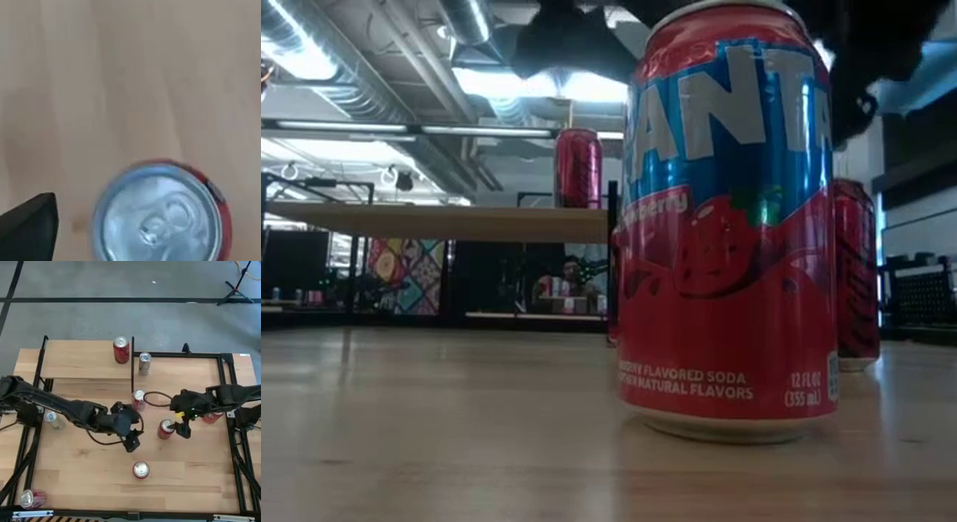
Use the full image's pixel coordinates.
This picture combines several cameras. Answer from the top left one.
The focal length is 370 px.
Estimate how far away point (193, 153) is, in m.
0.281
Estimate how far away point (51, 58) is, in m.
0.318
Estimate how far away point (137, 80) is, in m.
0.301
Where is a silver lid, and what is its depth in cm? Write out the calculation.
Position in the image: (158, 230)
Opposite edges: (92, 232), (230, 232)
Size in pixels = 230 - 92 = 138 px
True size ≈ 5.7 cm
Distance = focal length * true size / size in pixels = 370 * 5.7 / 138 = 15.3 cm
